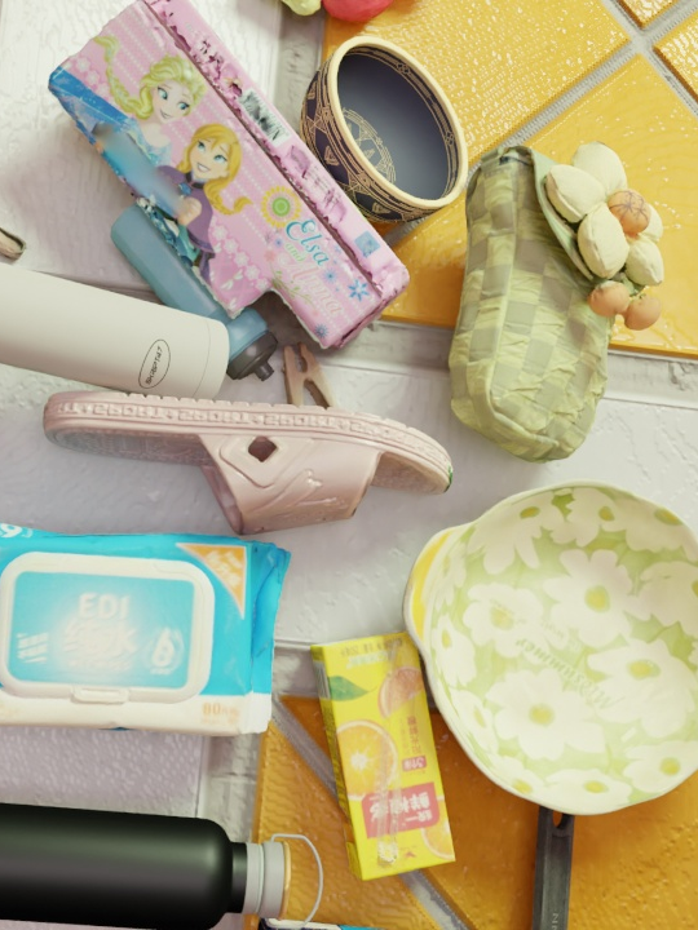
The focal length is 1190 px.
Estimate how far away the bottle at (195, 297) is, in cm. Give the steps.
Edge pixels: (121, 213), (271, 376)
Physical size: about 13.4 cm
Apparent size = sqrt((271 - 121)^2 + (376 - 213)^2) = 222 px
Distance from the camera = focal length * physical size / apparent size = 1190 * 13.4 / 222 = 71.8 cm
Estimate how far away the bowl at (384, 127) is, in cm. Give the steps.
Edge pixels: (326, 59), (446, 205)
Physical size: about 11.6 cm
Apparent size = sqrt((446 - 326)^2 + (205 - 59)^2) = 189 px
Distance from the camera = focal length * physical size / apparent size = 1190 * 11.6 / 189 = 73.0 cm
